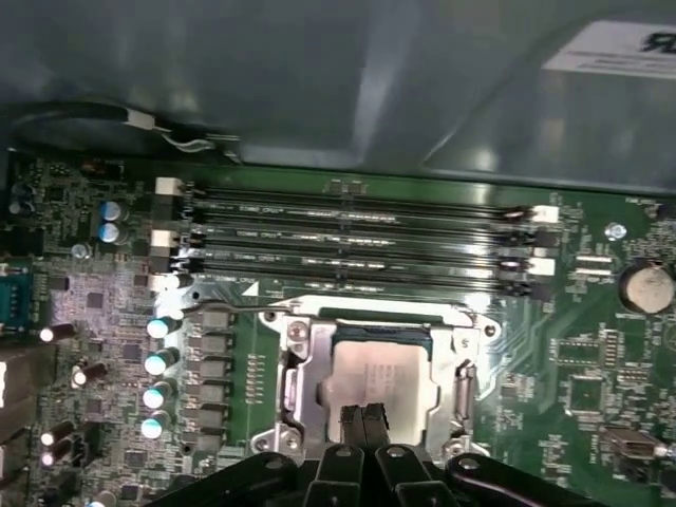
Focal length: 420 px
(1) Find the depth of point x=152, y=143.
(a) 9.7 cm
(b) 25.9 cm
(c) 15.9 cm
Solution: c
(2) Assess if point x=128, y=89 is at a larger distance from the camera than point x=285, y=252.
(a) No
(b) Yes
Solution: a
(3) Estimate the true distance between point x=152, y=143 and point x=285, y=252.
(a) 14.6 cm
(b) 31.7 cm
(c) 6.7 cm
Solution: c
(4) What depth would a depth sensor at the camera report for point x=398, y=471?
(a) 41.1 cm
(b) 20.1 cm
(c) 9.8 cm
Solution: c
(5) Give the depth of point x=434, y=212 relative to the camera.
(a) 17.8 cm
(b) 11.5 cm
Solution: a
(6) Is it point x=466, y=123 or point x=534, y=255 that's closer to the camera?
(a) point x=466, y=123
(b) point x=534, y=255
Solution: a
